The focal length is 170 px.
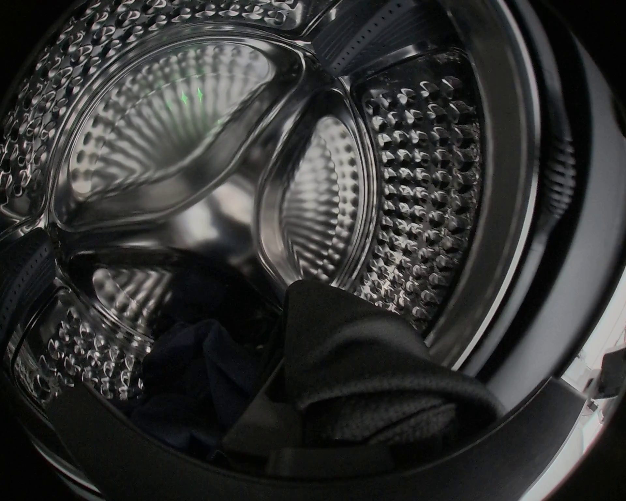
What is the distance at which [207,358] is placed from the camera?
0.140 metres

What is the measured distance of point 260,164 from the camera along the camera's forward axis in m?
0.164

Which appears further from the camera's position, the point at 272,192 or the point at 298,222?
the point at 298,222

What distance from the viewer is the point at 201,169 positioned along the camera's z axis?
0.452 ft

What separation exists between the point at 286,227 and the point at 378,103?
22.4cm

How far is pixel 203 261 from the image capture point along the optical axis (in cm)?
17.6

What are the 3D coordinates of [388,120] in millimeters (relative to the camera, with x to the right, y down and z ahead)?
(110, -188, 195)

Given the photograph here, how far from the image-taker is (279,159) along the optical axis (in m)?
0.177

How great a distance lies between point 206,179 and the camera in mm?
142

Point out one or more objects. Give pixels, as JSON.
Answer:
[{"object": "steel drum", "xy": [417, 163]}, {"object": "black cloth", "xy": [364, 365]}]

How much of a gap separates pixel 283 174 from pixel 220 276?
14.6 centimetres

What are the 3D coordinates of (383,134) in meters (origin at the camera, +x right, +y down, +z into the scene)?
(0.109, -0.179, 0.219)

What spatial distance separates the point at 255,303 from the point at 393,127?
12.87 inches

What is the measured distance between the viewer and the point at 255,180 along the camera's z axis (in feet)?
0.546

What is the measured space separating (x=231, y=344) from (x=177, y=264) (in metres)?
0.113

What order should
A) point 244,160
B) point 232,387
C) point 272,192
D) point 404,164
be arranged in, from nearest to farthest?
point 232,387 < point 244,160 < point 272,192 < point 404,164

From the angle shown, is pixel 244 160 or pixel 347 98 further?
pixel 347 98

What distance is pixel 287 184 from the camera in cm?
19.2
